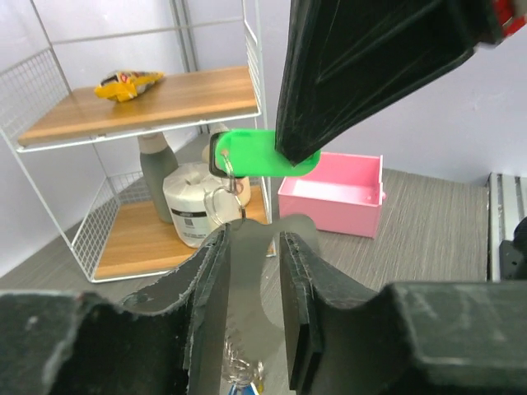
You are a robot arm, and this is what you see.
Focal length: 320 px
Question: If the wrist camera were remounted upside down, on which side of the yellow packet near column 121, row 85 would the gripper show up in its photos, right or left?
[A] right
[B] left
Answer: [B] left

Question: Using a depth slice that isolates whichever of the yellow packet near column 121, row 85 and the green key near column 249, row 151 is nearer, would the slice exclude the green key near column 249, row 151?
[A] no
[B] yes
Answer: [A] no

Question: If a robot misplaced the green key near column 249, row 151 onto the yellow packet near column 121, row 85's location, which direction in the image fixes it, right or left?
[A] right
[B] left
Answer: [A] right

